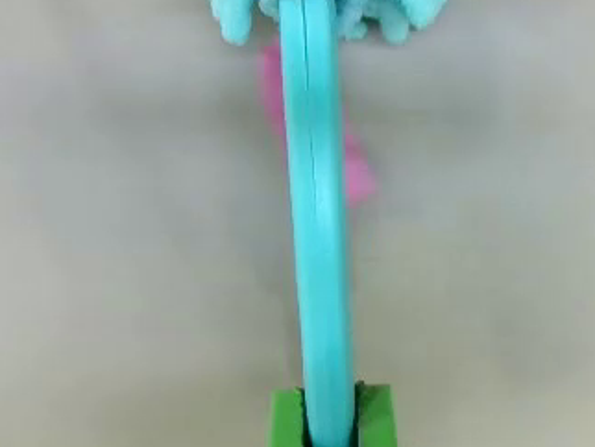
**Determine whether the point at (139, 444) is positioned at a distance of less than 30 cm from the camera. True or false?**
True.

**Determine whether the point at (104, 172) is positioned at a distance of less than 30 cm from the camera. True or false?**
True.

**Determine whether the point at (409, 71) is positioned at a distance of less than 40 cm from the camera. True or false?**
True.

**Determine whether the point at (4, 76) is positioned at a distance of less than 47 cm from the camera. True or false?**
True.

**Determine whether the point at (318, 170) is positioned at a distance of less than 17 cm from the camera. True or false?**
True.

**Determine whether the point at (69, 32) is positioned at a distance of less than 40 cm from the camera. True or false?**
True.

